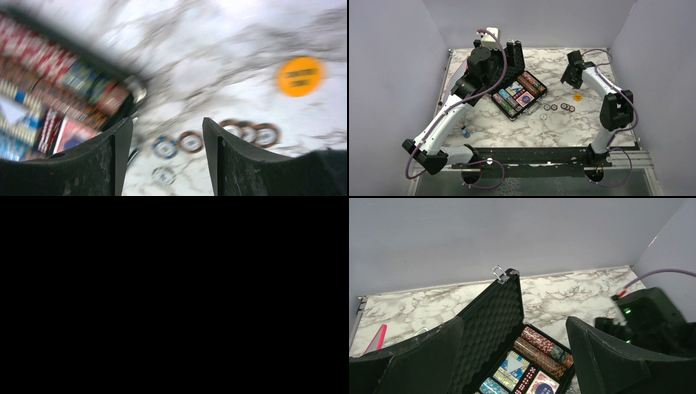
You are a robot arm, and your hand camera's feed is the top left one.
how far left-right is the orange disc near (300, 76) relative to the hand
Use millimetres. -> 153 millimetres to the right
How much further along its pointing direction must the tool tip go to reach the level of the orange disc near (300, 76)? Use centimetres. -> 7 centimetres
